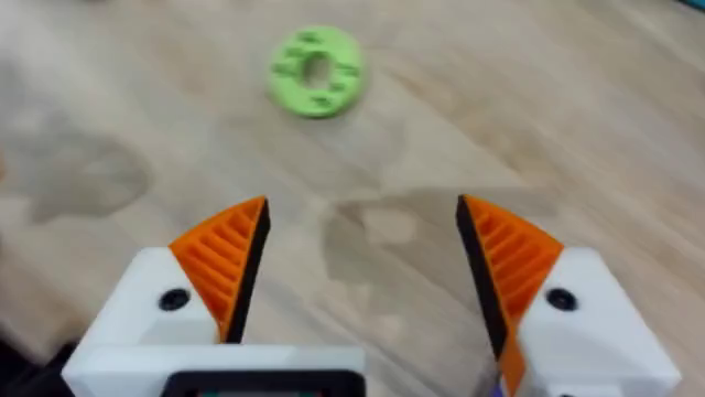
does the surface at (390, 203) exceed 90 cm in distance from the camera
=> no
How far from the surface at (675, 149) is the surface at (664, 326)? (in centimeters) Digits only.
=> 17.8
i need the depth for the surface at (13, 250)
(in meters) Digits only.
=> 0.427
